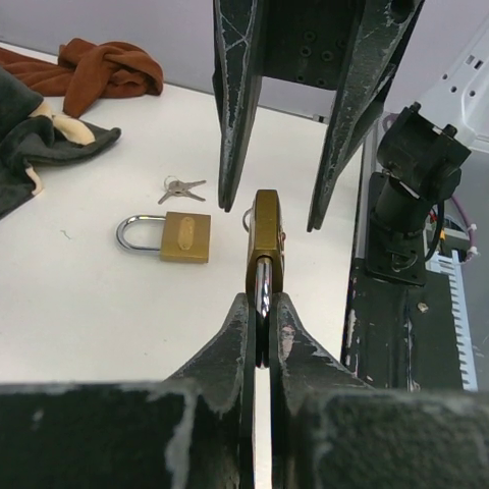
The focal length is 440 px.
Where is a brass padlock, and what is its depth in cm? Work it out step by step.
Pixel: (183, 247)
Opposite edges: (116, 233), (208, 239)
Apparent size = √((208 - 116)² + (239 - 233)²) = 92 px
Physical size ≈ 9.9 cm
Depth = focal length × physical size / apparent size = 440 × 9.9 / 92 = 47.3 cm
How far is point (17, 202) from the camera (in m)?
0.478
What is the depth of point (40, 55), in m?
0.740
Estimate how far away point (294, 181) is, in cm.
59.7
